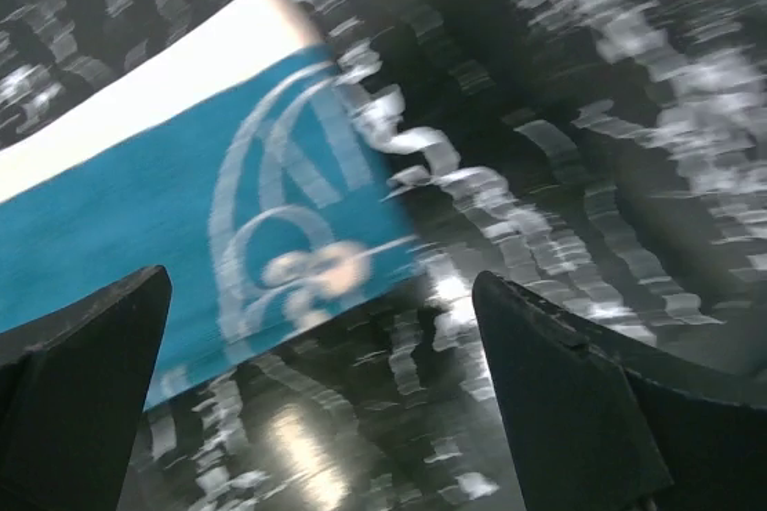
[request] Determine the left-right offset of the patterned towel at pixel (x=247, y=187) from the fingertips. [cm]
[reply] 4.4 cm left
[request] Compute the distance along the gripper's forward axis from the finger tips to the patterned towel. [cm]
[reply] 12.7 cm
